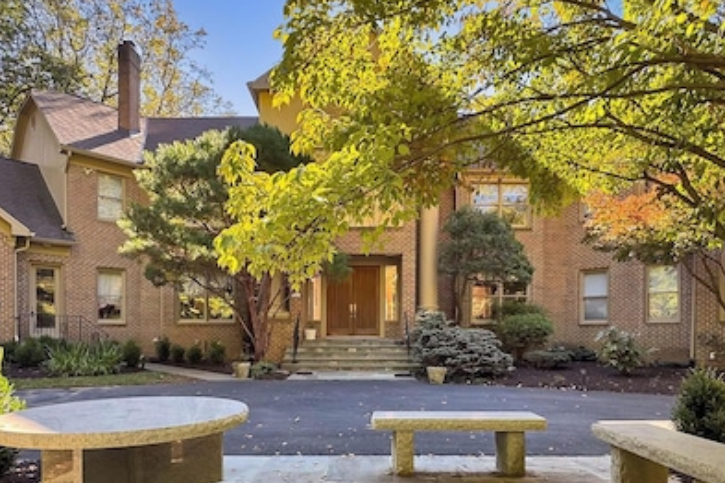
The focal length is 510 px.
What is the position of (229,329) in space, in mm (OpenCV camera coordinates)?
(-4300, 2889, 16418)

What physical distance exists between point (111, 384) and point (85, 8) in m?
19.2

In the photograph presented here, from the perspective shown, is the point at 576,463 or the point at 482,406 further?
the point at 482,406

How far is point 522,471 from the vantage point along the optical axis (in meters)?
4.61

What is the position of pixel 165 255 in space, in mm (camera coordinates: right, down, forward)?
(-4827, 386, 12577)

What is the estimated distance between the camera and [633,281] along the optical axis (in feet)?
50.1

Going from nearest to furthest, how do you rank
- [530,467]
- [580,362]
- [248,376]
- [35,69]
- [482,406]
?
[530,467], [482,406], [248,376], [580,362], [35,69]

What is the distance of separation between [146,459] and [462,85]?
12.0 ft

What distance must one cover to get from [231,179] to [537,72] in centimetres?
269

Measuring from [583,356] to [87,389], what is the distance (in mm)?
13060

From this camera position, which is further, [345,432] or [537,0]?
[345,432]

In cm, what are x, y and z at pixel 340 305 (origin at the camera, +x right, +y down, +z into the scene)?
(-72, 214, 1669)

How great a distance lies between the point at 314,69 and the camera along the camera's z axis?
3926 millimetres

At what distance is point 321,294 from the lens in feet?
52.9

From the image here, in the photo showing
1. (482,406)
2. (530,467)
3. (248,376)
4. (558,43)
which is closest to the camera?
(558,43)

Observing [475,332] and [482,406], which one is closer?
[482,406]

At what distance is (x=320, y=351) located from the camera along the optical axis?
1428cm

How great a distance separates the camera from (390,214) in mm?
3727

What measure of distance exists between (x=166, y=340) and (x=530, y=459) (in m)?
13.5

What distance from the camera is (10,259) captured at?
1374cm

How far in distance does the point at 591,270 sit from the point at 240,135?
37.1 ft

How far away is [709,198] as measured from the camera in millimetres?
4868

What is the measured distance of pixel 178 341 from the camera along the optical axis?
16.2 metres
